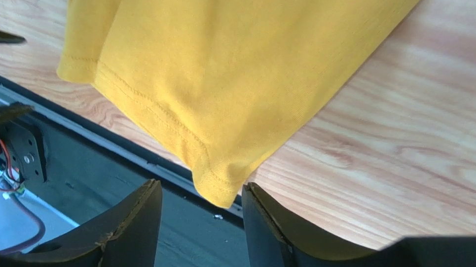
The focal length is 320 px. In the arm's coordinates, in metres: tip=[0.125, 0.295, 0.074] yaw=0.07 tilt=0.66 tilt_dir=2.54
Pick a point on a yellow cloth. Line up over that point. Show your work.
Yellow cloth: at (219, 54)
Going straight down, the gripper lands at: (247, 143)
Error right in the picture ~ -0.023 m
Error up in the picture ~ 0.050 m
Picture right, in the arm's axes = (cos(yaw), sin(yaw)) = (cos(0.07), sin(0.07)) = (0.998, 0.070)
Picture up, in the arm's axes = (-sin(yaw), cos(yaw)) = (-0.070, 0.998)
Move = error right * picture right + error up * picture up = -0.023 * (0.998, 0.070) + 0.050 * (-0.070, 0.998) = (-0.026, 0.048) m
New position = tip + move = (0.125, 0.295) + (-0.026, 0.048) = (0.099, 0.343) m
Length of the move = sqrt((-0.026)**2 + 0.048**2) = 0.055 m
Lined up already (within 0.02 m)? 0.055 >= 0.02, so no
